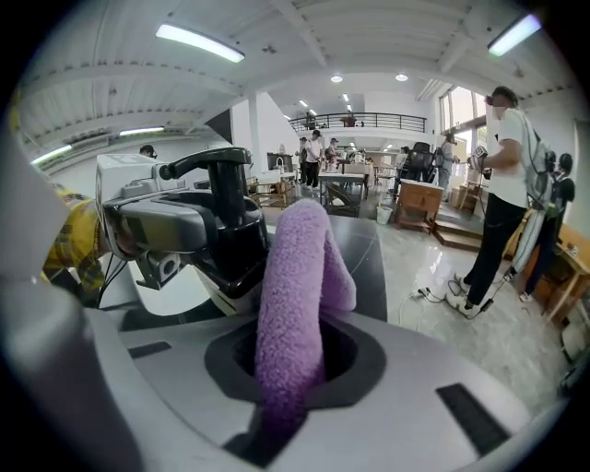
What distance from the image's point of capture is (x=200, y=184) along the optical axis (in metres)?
3.359

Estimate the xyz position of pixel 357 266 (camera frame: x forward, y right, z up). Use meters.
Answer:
(0.190, 0.085, -0.044)

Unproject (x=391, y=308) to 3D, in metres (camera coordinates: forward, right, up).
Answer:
(0.889, 0.721, -0.560)

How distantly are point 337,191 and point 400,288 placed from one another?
53.09 inches

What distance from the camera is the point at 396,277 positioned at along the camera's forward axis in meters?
1.158

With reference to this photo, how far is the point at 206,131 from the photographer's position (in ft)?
13.018

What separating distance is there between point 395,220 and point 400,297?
1722 mm

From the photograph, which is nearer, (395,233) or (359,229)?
(359,229)

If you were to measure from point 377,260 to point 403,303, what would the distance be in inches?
44.30

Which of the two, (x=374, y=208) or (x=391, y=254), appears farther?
(x=374, y=208)

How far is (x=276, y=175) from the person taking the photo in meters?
2.316

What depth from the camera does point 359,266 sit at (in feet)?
0.624

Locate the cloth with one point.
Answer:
(293, 304)

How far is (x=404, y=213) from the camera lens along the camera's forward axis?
2.007m

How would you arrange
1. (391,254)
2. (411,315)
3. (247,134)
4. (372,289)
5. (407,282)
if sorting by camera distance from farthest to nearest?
(247,134) → (391,254) → (407,282) → (411,315) → (372,289)

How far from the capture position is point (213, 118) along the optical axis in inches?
120.78

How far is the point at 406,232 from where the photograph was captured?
1.897 metres

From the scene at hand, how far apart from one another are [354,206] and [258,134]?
2.493m
